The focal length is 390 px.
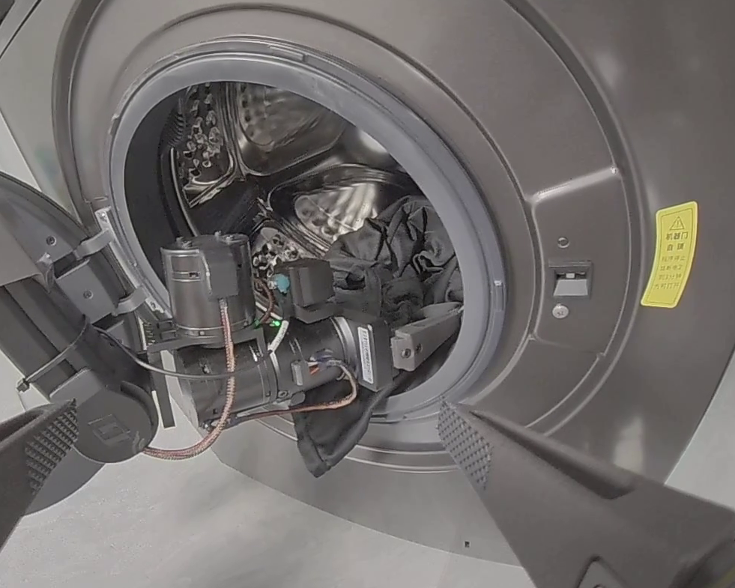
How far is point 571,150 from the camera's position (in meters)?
0.156

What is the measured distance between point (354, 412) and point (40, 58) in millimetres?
387

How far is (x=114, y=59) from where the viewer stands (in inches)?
7.61

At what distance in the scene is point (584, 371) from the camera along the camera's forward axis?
23.1 cm

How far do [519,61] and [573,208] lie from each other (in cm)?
7.0

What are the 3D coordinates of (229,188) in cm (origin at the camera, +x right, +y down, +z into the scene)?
(-21.7, -16.8, 58.3)

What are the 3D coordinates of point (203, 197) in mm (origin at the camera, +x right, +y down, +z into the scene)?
(-248, -145, 547)

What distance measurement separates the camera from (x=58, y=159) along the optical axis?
0.915 ft

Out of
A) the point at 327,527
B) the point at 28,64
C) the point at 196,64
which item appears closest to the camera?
the point at 196,64

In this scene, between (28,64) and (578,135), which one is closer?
(578,135)

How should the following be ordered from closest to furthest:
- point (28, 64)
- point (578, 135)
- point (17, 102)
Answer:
point (578, 135) < point (28, 64) < point (17, 102)

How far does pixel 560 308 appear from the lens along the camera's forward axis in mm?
211

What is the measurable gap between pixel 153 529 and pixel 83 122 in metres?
0.673

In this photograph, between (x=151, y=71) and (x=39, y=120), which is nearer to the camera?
(x=151, y=71)

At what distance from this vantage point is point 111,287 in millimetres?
339

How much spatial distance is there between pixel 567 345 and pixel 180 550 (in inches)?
25.52

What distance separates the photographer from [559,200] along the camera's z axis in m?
0.174

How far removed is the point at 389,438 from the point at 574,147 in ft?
0.923

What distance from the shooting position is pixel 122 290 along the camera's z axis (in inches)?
14.03

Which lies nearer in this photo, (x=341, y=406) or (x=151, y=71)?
(x=151, y=71)

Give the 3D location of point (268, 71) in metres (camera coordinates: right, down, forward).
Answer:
(-0.044, -0.109, 0.167)

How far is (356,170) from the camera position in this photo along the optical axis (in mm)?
532

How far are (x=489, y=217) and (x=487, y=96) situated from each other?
57 millimetres
